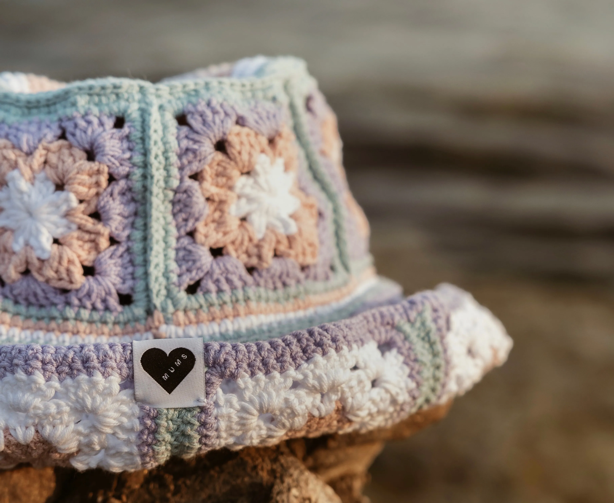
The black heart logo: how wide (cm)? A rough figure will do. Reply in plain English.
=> That'd be about 2 centimetres.
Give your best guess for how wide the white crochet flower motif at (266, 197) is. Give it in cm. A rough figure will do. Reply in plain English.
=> 3 centimetres or so.
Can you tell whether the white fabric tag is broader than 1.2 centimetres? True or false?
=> true
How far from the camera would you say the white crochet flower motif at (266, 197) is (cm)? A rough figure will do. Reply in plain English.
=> Roughly 34 centimetres from the viewpoint.
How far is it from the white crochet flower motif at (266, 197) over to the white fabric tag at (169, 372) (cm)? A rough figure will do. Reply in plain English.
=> Estimated: 8 centimetres.
